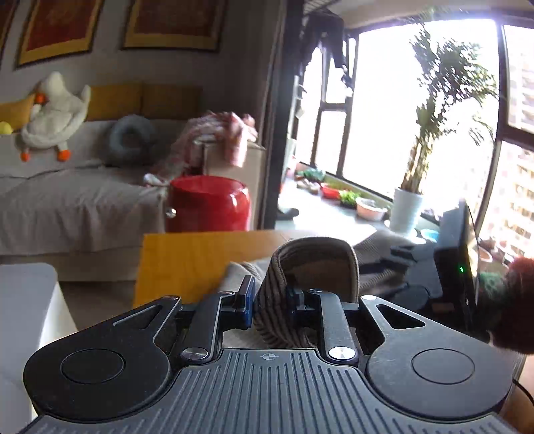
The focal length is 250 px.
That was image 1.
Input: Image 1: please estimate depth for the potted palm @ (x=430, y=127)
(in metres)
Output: Approximately 1.685 metres
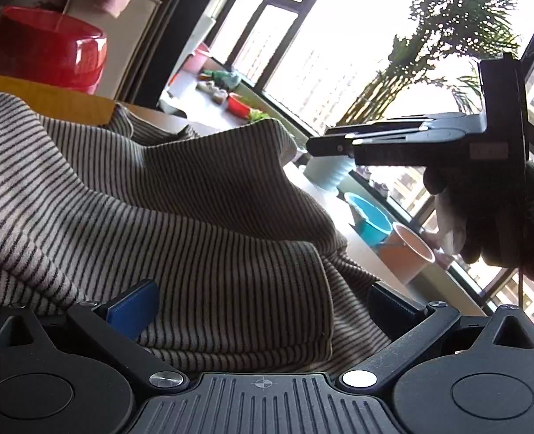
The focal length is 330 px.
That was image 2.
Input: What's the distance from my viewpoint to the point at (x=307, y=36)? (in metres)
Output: Approximately 2.708 metres
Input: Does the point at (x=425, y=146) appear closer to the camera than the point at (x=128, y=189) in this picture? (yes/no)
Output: No
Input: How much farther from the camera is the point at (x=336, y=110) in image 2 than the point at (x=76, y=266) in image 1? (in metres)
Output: 1.715 metres
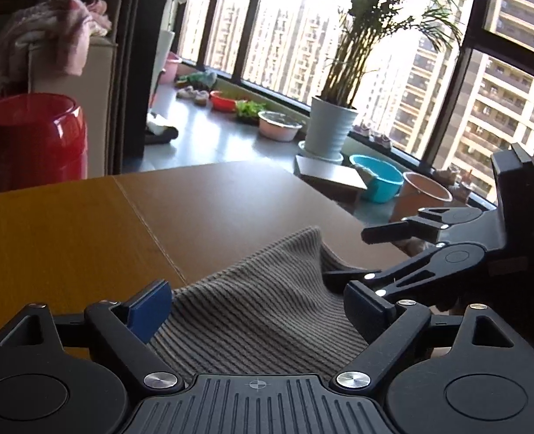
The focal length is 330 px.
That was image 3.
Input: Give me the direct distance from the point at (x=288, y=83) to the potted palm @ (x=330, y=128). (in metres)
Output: Approximately 0.967 metres
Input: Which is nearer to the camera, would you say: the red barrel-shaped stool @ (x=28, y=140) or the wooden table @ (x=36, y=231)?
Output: The wooden table
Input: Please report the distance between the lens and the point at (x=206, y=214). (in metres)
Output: Approximately 0.364 metres
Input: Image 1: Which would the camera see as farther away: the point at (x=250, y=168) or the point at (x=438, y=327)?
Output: The point at (x=250, y=168)
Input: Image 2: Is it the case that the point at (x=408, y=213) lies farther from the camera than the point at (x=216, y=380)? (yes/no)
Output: Yes
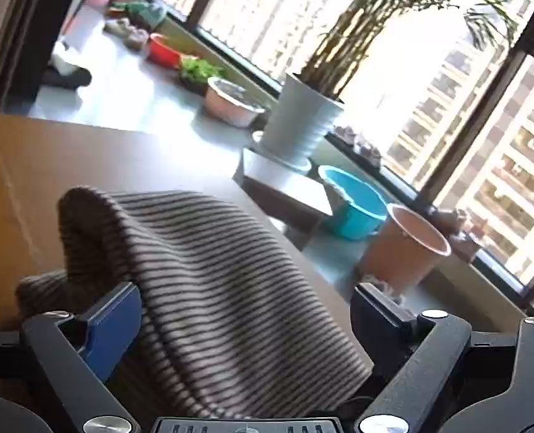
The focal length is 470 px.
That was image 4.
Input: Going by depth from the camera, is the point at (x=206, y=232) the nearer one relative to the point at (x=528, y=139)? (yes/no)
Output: Yes
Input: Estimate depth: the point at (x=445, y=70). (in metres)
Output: Approximately 2.017 metres
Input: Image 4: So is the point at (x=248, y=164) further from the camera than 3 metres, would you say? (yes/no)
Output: No
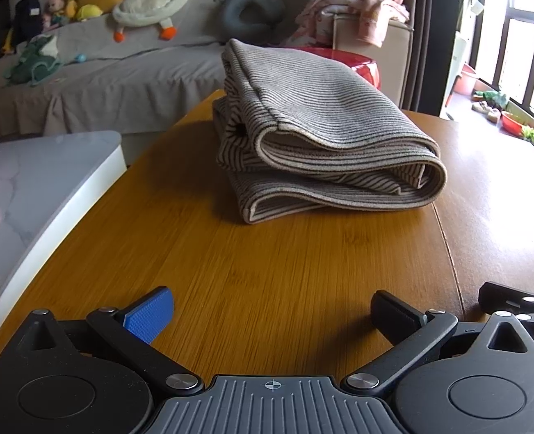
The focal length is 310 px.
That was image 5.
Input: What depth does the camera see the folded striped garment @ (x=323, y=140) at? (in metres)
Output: Approximately 0.185 metres
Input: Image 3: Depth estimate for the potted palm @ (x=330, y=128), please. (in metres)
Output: Approximately 1.929 metres
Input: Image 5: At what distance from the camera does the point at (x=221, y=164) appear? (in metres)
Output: Approximately 0.230 metres
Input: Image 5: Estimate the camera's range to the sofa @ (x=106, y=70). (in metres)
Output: Approximately 1.079 metres
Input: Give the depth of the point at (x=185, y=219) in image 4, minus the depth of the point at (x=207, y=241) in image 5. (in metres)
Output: 0.048 metres
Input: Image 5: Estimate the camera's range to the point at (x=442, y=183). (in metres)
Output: Approximately 0.213 metres
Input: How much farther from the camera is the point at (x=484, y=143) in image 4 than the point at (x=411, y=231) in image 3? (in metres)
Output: 1.669 metres
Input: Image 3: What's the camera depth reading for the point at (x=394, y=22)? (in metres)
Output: Approximately 1.665 metres
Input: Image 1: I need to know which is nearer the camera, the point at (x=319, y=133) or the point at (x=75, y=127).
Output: The point at (x=75, y=127)
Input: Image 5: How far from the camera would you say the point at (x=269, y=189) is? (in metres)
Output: Approximately 0.194 metres
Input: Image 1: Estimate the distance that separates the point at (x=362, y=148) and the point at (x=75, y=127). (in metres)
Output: Approximately 2.948 metres
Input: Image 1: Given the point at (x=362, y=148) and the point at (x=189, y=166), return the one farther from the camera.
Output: The point at (x=362, y=148)
